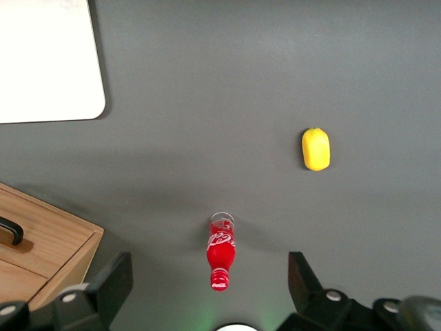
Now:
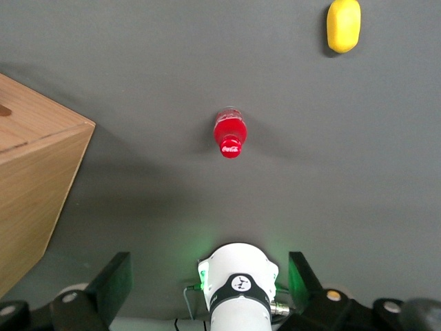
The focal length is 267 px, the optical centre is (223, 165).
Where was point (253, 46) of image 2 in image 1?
[239, 164]
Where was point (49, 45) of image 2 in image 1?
[63, 169]
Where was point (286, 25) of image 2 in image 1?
[267, 147]
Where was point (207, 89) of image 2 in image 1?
[200, 199]
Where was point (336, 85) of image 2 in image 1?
[315, 192]
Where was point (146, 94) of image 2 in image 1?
[147, 204]
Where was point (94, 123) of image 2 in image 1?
[102, 230]
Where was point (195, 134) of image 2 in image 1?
[191, 235]
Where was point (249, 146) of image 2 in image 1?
[241, 243]
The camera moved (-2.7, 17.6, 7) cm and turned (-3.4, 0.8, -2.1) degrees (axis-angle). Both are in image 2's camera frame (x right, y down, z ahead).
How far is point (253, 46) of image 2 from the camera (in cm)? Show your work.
In image 1: (239, 164)
Lens distortion: small
With the camera's turn undone = (239, 164) rotated by (3.4, -0.8, 2.1) degrees = (236, 149)
Disparity in y = 149 − 46 = 103 px
Pixels from centre = 149 − 165 = -16 px
Depth = (focal length × move down − pixels from centre × move ahead) / disparity = (267 × 17.6 − (-16) × 7) / 103 = (4699.2 − (-112)) / 103 = 4811.2 / 103 = 46.7 cm
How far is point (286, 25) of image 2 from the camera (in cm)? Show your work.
In image 1: (267, 147)
Lens distortion: small
With the camera's turn undone = (267, 147) rotated by (3.4, -0.8, 2.1) degrees = (264, 133)
Disparity in y = 133 − 25 = 108 px
Pixels from centre = 133 − 165 = -32 px
Depth = (focal length × move down − pixels from centre × move ahead) / disparity = (267 × 17.6 − (-32) × 7) / 108 = (4699.2 − (-224)) / 108 = 4923.2 / 108 = 45.6 cm
